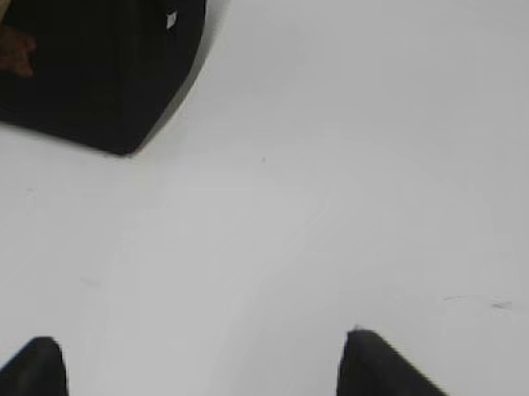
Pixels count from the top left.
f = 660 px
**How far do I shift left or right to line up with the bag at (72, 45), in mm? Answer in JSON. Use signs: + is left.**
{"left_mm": 72}

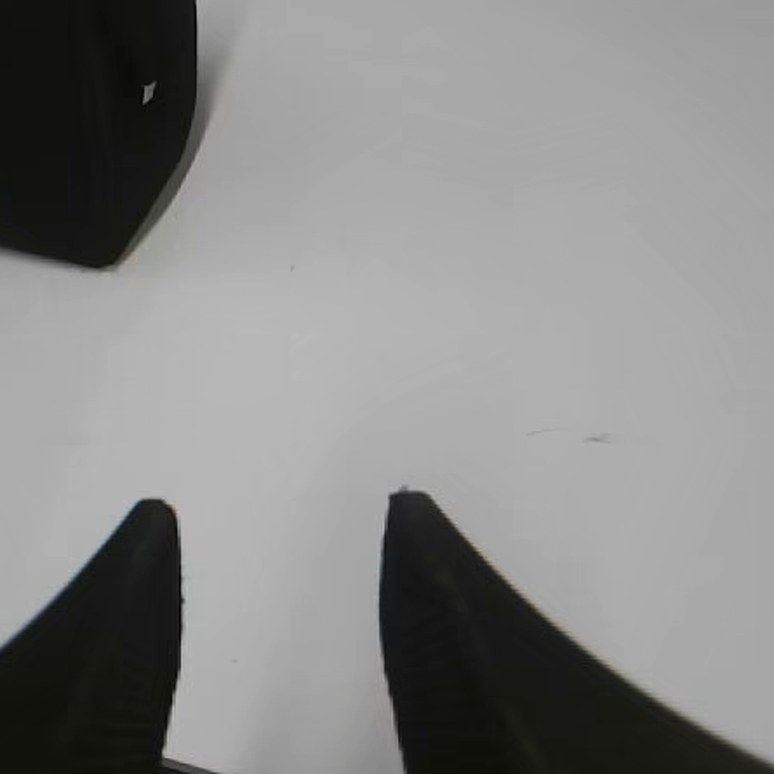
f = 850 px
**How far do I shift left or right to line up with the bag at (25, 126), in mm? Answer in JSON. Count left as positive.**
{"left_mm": 110}

